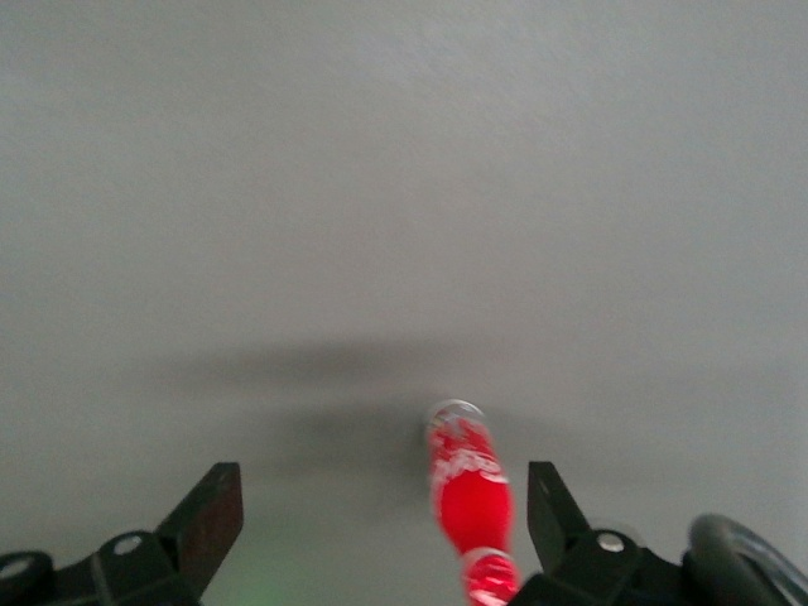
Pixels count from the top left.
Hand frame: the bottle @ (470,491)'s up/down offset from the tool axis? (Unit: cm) Jog 8.0 centimeters down.
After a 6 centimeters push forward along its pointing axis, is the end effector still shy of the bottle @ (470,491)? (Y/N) Y
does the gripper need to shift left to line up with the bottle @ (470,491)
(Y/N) N
